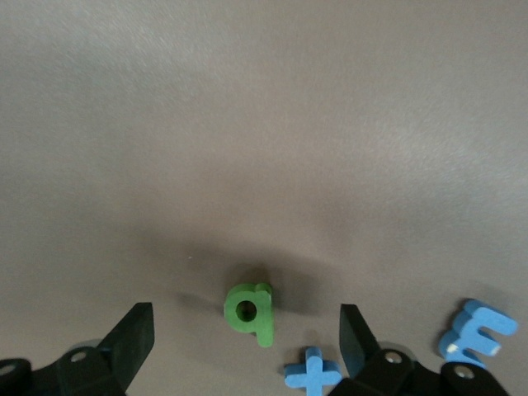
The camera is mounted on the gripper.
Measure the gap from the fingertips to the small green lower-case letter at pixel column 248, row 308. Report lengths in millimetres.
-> 7 mm.
